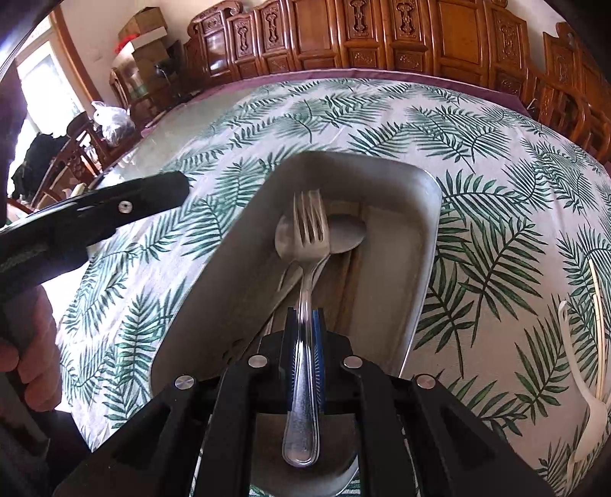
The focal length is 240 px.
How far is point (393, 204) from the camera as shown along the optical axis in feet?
0.590

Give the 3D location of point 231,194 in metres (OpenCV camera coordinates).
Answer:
(-0.084, -0.074, 0.257)

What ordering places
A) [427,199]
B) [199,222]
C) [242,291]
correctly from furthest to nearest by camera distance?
[199,222] → [242,291] → [427,199]

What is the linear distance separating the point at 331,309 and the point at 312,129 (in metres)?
0.263

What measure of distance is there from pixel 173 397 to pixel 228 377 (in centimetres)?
2.1

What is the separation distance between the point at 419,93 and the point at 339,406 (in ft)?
1.624

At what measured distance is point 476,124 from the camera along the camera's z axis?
9.94 inches

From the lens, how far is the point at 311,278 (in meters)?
0.140

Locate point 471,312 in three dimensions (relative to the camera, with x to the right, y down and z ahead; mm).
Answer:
(120, 38, 133)

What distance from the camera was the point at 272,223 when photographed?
182 millimetres

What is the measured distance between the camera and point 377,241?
0.586 feet

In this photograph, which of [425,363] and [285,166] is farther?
[285,166]

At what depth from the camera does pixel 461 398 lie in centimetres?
10.6

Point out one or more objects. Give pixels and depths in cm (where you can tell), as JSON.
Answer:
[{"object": "metal fork", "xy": [311, 229], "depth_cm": 15.7}, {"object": "white plastic utensil", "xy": [594, 420]}, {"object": "metal tray", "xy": [420, 237], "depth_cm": 17.0}]

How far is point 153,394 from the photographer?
0.096 m

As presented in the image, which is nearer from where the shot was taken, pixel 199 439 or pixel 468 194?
pixel 199 439

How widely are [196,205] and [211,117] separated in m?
0.339

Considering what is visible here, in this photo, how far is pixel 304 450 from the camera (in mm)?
72
